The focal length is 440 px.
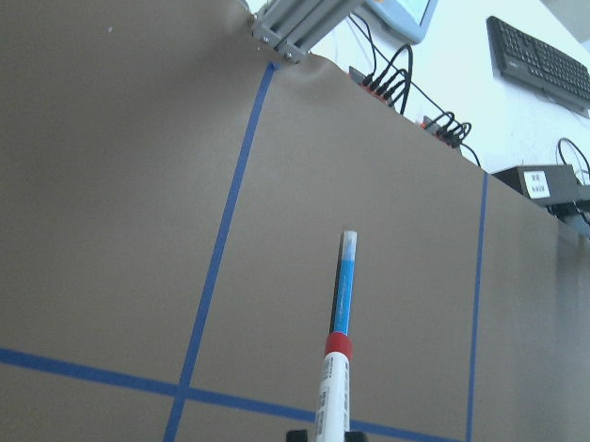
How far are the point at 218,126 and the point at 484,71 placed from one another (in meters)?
0.751

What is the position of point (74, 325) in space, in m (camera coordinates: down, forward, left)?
(0.084, 0.348, 0.176)

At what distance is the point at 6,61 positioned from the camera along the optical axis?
0.358 meters

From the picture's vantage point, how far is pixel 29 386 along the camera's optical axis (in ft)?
1.062

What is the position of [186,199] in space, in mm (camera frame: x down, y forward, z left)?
(-20, 420, 104)

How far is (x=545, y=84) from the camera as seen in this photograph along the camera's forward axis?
3.492 ft

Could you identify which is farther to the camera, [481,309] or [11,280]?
[481,309]

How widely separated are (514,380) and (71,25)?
2.318 ft

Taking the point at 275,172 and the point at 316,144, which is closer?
the point at 275,172

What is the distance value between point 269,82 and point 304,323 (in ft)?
0.894

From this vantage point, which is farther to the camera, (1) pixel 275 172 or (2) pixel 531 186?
(2) pixel 531 186

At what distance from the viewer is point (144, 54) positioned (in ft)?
1.396

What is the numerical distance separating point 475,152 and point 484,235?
0.934ft

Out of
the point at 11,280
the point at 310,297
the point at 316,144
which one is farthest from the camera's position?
the point at 316,144

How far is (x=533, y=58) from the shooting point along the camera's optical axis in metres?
1.053

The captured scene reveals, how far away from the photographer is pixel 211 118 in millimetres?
452

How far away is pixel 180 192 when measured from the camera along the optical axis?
1.373 feet

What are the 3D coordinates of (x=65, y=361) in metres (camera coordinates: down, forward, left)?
(0.110, 0.339, 0.179)

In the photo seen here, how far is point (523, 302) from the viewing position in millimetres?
690

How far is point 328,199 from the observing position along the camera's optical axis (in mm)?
516

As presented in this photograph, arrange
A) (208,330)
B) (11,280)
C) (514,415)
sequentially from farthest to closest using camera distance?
(514,415) → (208,330) → (11,280)

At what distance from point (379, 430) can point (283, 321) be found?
0.569ft

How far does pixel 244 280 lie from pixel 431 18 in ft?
2.195
